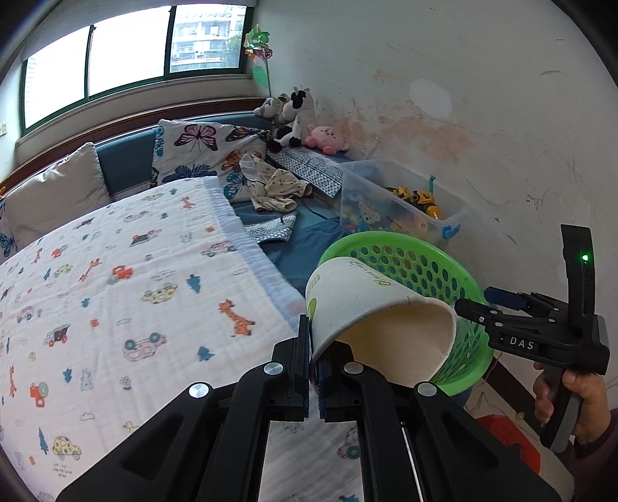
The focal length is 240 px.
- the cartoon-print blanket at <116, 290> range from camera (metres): 0.233
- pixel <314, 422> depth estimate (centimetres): 16.7
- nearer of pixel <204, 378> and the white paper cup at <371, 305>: white paper cup at <371, 305>
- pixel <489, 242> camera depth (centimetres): 69.5
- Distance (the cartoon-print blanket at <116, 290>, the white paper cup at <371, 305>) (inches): 12.1
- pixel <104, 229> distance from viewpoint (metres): 0.318
